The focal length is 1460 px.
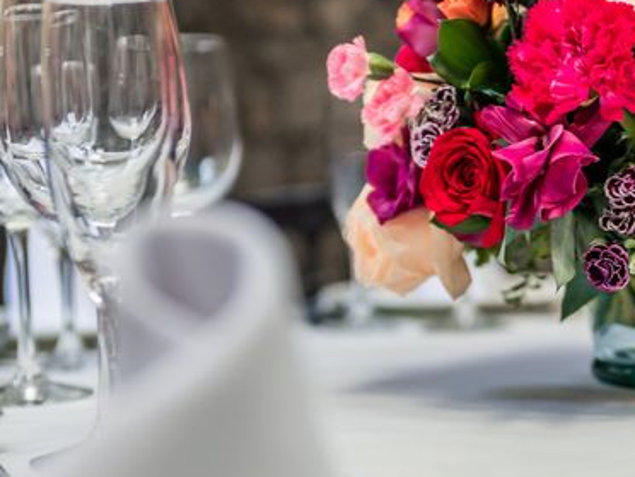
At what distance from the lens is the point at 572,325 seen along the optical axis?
1420 millimetres

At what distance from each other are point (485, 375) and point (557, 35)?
32 cm

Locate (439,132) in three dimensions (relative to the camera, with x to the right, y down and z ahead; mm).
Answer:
(87, -75, 1040)

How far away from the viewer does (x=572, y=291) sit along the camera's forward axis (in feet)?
3.42

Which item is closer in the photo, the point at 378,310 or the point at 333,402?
the point at 333,402

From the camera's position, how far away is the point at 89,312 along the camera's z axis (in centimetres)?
162

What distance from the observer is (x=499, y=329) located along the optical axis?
54.9 inches

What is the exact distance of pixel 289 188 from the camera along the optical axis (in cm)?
423

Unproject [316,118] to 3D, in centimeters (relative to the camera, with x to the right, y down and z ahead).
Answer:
(0, -35, 422)

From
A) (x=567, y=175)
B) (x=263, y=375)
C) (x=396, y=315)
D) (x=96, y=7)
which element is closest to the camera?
(x=263, y=375)

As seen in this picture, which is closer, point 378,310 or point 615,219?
point 615,219

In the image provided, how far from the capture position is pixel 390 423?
3.30ft

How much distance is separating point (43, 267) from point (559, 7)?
97cm

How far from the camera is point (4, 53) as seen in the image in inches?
37.3

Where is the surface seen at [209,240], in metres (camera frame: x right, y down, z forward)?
(-0.04, 0.00, 0.48)

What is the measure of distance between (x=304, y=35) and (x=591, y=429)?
129 inches

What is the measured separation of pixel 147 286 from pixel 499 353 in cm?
82

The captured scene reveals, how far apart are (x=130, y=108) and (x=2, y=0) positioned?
0.16 meters

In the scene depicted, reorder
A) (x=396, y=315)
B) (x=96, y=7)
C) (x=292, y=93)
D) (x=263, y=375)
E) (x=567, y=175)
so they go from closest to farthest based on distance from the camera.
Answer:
(x=263, y=375) < (x=96, y=7) < (x=567, y=175) < (x=396, y=315) < (x=292, y=93)

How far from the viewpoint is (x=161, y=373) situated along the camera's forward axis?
1.48 ft

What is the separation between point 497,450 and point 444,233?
0.75 ft

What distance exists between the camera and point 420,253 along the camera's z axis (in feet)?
3.59

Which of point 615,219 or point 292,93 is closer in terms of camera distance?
point 615,219
